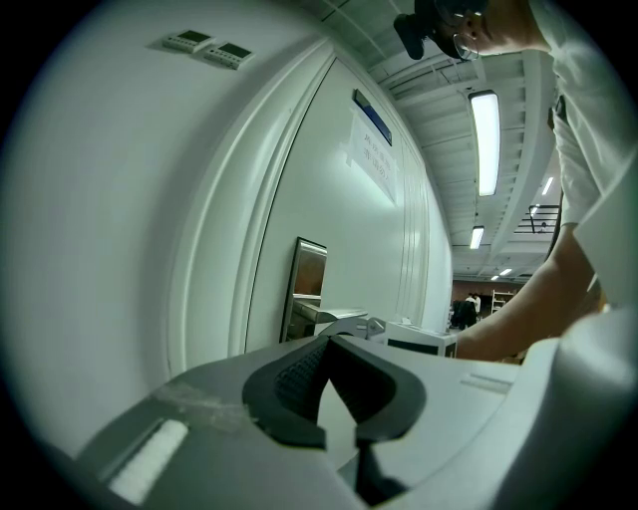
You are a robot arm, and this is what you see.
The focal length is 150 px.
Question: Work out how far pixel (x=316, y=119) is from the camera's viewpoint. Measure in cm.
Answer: about 29.2 cm

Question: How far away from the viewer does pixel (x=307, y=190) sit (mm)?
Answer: about 282 mm

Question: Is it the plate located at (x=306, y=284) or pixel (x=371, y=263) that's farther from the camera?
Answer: pixel (x=371, y=263)

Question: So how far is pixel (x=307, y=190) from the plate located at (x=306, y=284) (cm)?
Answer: about 18.1 cm

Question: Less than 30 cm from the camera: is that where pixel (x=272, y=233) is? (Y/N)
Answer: Y

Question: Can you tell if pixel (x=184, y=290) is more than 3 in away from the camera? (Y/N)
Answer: Y

